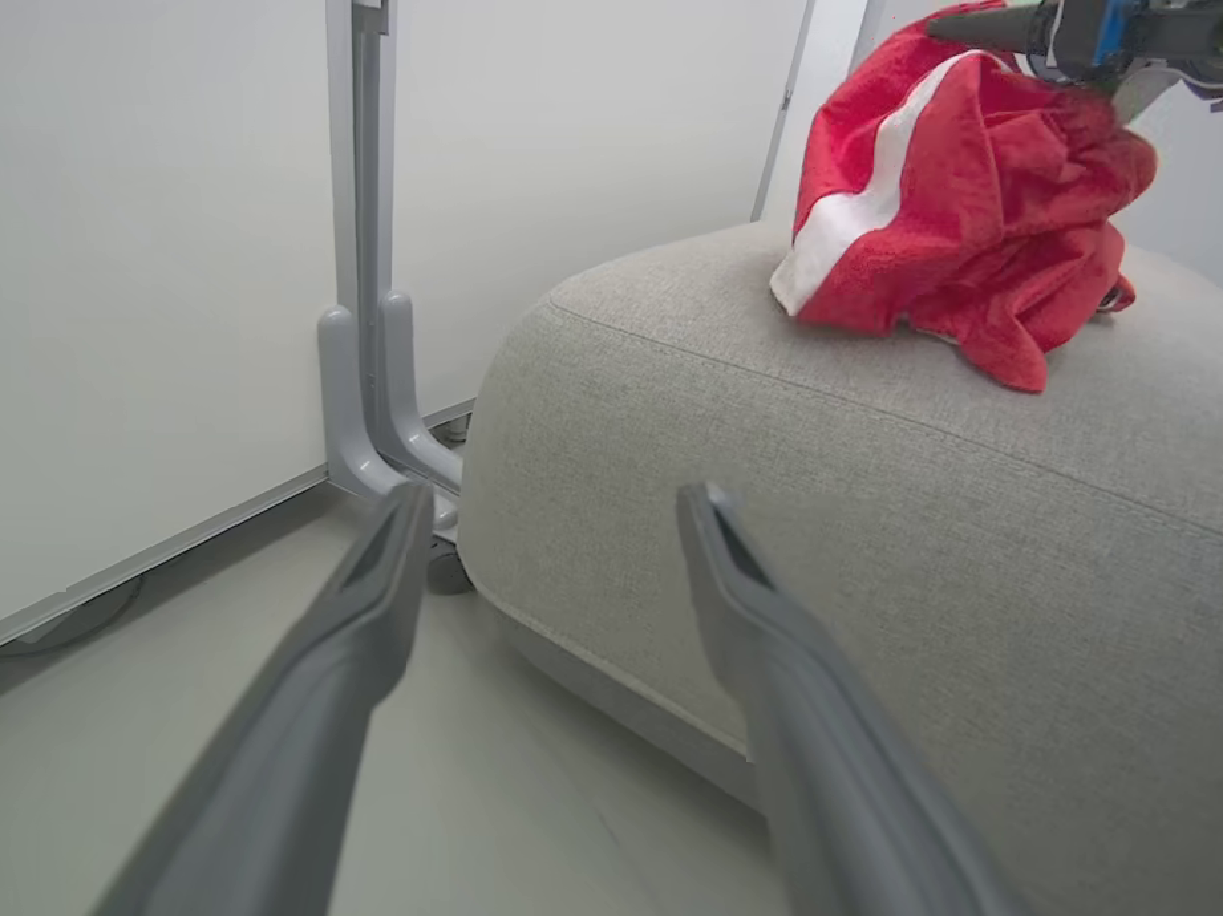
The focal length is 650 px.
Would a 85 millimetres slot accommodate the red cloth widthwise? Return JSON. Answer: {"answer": false}
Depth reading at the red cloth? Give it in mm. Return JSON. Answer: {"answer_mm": 283}
